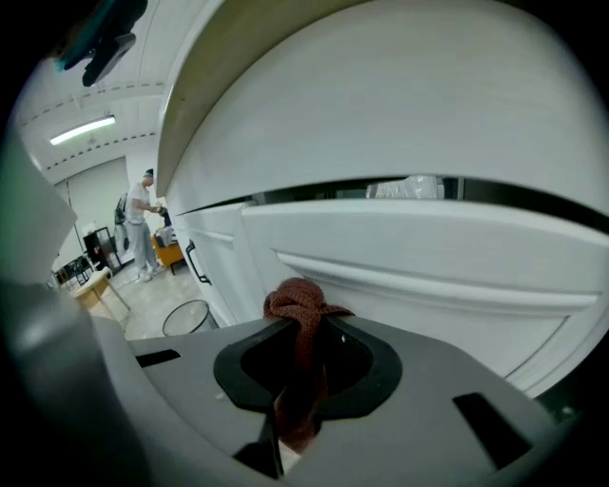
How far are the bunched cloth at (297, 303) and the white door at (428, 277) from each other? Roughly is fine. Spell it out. Eight centimetres.
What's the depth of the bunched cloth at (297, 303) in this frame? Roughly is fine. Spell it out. Ten centimetres.
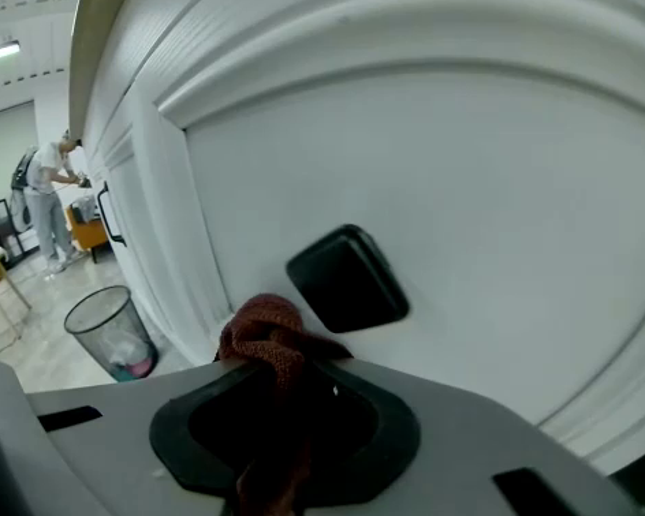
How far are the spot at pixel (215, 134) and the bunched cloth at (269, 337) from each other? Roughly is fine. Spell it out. Ten centimetres.
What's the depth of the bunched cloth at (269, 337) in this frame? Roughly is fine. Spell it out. Ten centimetres.
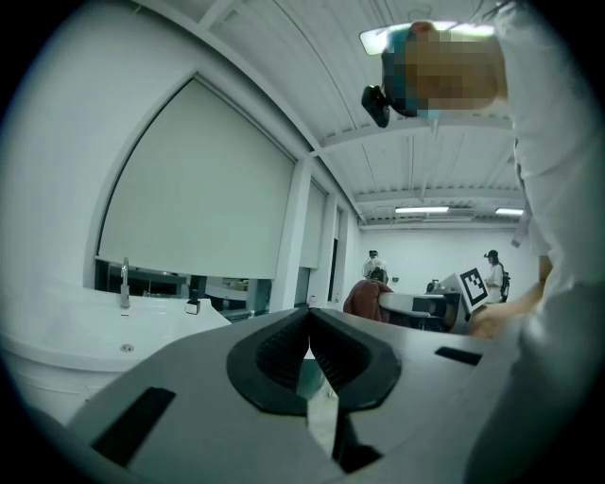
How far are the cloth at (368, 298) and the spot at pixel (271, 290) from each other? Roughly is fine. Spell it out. One hundred fifty-three centimetres.
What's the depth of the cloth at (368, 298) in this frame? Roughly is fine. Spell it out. Nineteen centimetres.
